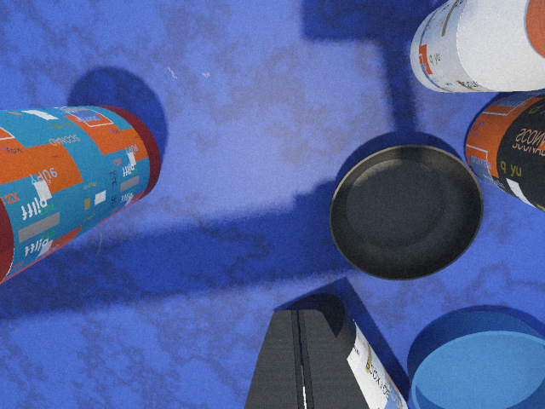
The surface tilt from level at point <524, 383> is 0 deg.
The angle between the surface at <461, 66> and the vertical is 1 deg.
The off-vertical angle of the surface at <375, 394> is 39 deg.
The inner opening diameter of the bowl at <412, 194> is 80 millimetres.
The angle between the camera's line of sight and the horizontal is 69 deg.
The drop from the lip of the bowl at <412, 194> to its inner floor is 20 millimetres.
